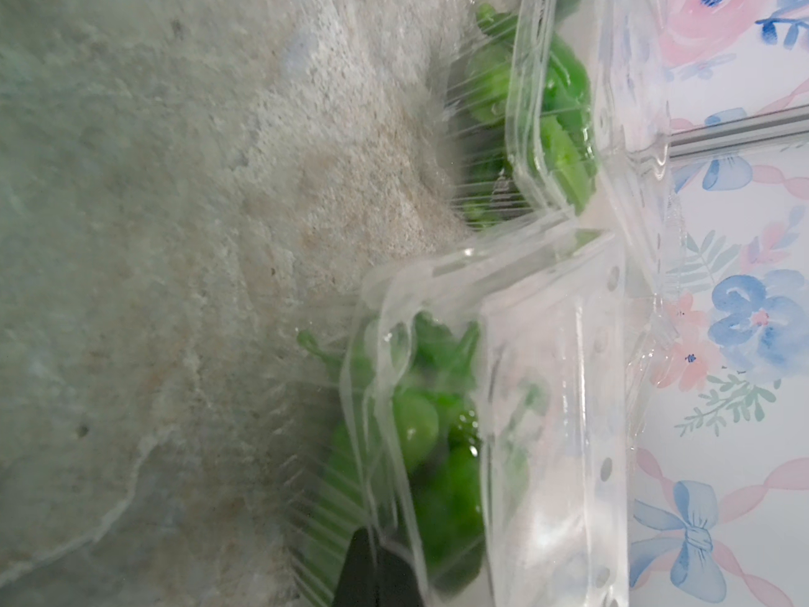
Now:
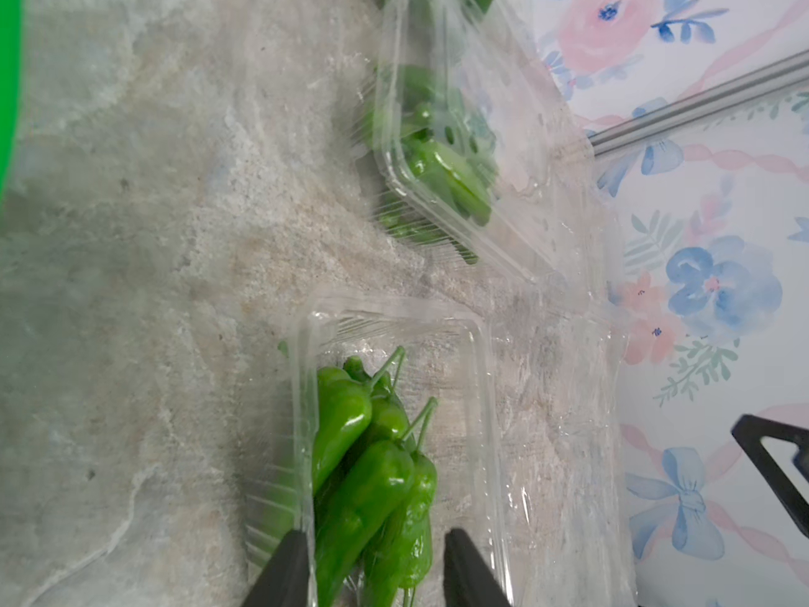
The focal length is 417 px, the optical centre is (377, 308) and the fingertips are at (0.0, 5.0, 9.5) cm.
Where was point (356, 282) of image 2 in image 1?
[429, 238]
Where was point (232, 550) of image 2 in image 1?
[253, 551]
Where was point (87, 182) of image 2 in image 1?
[127, 8]
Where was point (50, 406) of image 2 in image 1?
[34, 323]
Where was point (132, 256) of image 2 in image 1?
[175, 133]
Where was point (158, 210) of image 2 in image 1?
[216, 79]
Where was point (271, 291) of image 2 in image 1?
[338, 226]
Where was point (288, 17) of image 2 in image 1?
out of view
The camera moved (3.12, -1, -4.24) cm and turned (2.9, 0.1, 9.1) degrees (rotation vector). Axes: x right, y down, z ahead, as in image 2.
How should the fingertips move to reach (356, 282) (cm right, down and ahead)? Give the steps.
In image 1: (429, 238)
Lens distortion: small
Corrected for the turn = (429, 238) rotated by (-2.9, -0.1, -9.1) degrees = (418, 252)
Parallax in x = 418 − 356 = 62 px
Pixels from centre = 418 − 377 = 41 px
Depth = (focal length × move right − pixels from centre × move ahead) ÷ parallax = (417 × 3.12 − 41 × (-4.24)) ÷ 62 = (1301.04 − (-173.84)) ÷ 62 = 1474.88 ÷ 62 = 23.8 cm
Right of the camera = (x − centre x) × depth ÷ focal length = (356 − 377) × 23.8 ÷ 417 = -1.2 cm
Down from the camera = (y − centre y) × depth ÷ focal length = (282 − 308) × 23.8 ÷ 417 = -1.5 cm
From the fingertips = (right, down, depth) − fingertips = (-1.2, -1.5, 23.8) − (0.0, 5.0, 9.5) = (-1.2, -6.5, 14.3) cm
Between the fingers? no
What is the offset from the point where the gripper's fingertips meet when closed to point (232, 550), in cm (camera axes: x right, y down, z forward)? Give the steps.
In image 1: (253, 551)
Lens distortion: small
Corrected for the turn = (253, 551) rotated by (-2.9, -0.1, -9.1) degrees = (291, 598)
Parallax in x = 291 − 232 = 59 px
Pixels from centre = 291 − 377 = -86 px
Depth = (focal length × move right − pixels from centre × move ahead) ÷ parallax = (417 × 3.12 − (-86) × (-4.24)) ÷ 59 = (1301.04 − 364.64) ÷ 59 = 936.4 ÷ 59 = 15.9 cm
Right of the camera ≈ -5.5 cm
Down from the camera ≈ 8.7 cm
From the fingertips = (right, down, depth) − fingertips = (-5.5, 8.7, 15.9) − (0.0, 5.0, 9.5) = (-5.5, 3.7, 6.4) cm
Between the fingers? no
